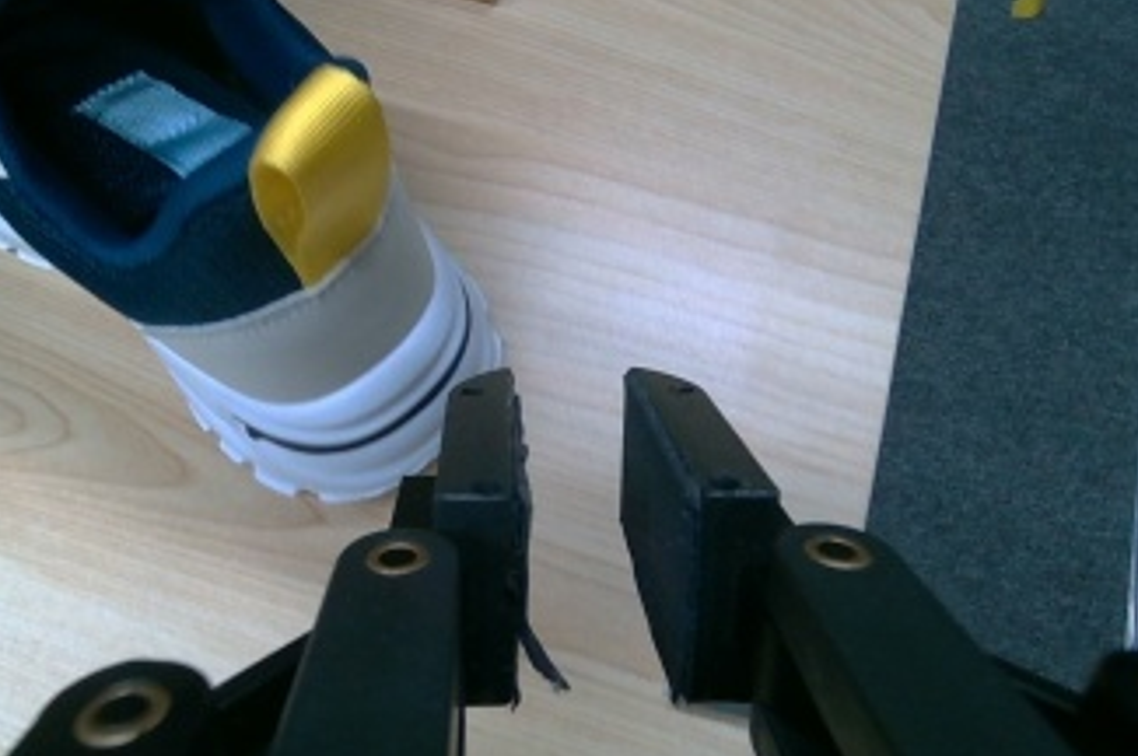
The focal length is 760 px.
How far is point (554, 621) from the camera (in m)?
0.20
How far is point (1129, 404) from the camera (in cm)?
87.0
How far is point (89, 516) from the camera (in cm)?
20.5
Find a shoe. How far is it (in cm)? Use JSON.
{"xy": [124, 110], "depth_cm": 18.0}
